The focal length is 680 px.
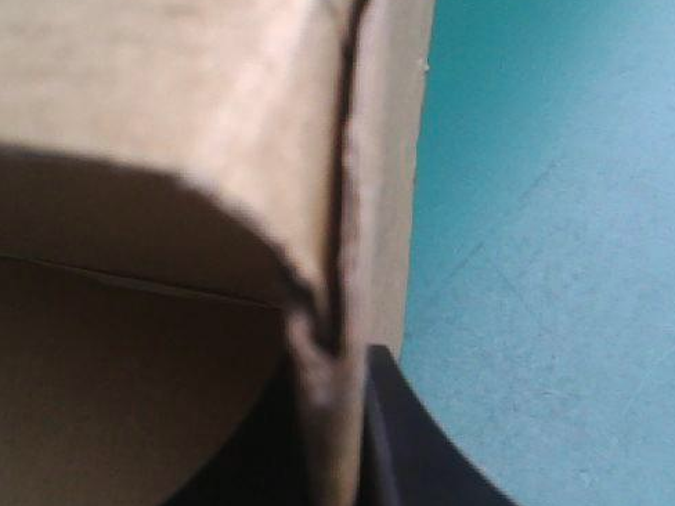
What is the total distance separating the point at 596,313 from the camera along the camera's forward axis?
0.26m

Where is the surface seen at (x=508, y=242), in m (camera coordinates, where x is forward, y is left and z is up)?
(0.273, -0.068, 0.004)

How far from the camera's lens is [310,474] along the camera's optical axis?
0.08m

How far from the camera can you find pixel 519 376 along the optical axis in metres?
0.24

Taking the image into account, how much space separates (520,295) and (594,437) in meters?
0.06

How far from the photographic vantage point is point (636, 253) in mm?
270

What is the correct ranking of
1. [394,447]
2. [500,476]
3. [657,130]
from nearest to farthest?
[394,447]
[500,476]
[657,130]

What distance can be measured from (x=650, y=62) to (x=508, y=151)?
3.64 inches

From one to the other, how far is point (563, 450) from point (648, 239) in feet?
0.31

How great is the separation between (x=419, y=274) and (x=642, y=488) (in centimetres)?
10.1

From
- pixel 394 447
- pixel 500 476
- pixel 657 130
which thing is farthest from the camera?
pixel 657 130

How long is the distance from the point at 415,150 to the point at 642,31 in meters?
0.14

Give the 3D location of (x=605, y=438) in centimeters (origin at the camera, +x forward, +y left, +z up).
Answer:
(23.2, -8.8, -6.1)

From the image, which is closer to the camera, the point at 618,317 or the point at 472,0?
the point at 618,317

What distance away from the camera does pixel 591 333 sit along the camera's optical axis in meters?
0.25

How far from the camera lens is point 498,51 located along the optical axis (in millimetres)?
333

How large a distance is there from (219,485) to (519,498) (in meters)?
0.17

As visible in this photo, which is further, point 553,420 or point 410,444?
point 553,420

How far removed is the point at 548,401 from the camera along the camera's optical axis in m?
0.24

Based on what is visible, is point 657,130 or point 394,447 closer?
point 394,447

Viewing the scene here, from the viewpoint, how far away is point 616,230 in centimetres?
27.6

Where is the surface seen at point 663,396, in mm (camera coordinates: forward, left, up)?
(239, -111, -48)

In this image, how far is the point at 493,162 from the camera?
296 millimetres
